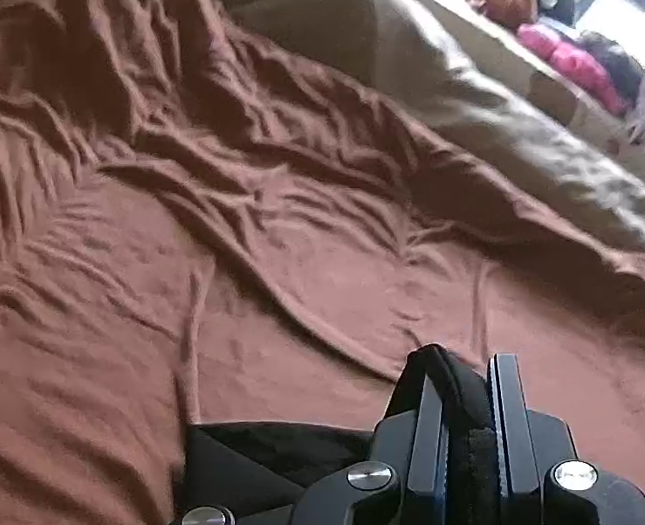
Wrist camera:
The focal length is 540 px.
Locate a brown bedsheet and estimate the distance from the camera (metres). (69, 235), 0.458 m
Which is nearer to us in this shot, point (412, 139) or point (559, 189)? point (412, 139)
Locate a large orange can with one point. I'd need a view that shows the large orange can, and this one doesn't.
